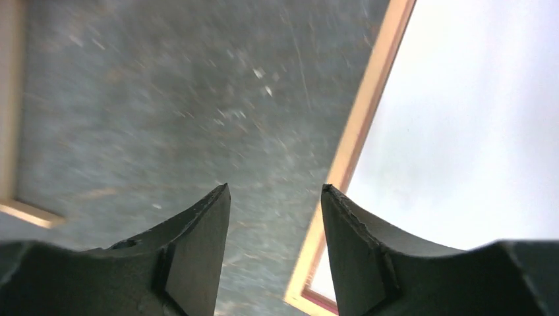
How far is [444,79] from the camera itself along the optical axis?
27.0 cm

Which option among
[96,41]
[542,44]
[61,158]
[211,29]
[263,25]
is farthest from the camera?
[61,158]

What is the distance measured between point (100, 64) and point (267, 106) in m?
0.282

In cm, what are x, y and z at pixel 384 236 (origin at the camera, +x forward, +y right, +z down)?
(8.1, 3.0, 2.2)

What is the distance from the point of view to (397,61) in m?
0.283

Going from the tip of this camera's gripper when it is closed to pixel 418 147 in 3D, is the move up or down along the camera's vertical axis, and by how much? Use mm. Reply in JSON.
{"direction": "up", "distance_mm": 28}

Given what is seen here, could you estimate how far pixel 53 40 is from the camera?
45.7 centimetres

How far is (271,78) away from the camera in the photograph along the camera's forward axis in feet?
1.084

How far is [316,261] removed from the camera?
31.0 cm

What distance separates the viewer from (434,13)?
27.1 centimetres

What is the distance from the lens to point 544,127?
24.6cm

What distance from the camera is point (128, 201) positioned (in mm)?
412

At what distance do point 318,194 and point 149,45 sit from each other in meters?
0.306

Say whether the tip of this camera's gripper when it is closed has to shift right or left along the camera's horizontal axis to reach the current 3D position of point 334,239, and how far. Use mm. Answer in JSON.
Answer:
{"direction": "right", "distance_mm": 24}

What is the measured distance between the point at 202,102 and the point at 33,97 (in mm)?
337

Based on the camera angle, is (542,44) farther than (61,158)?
No

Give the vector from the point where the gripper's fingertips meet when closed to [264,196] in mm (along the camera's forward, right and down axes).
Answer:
(188, -14, 28)

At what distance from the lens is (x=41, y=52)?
0.468m

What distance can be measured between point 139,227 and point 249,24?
31.4 cm

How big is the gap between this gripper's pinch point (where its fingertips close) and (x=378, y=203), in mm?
181

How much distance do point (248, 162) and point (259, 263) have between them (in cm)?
12.2

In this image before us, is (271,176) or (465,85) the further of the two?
(271,176)

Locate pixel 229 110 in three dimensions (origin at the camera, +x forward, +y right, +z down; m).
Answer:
(0.350, -0.059, -0.060)

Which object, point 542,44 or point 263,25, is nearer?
point 542,44

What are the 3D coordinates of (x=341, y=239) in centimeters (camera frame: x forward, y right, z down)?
(10.2, 2.3, 2.9)

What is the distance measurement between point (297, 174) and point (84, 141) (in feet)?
1.136

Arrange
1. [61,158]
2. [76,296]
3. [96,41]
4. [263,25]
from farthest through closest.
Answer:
[61,158] > [96,41] > [263,25] > [76,296]
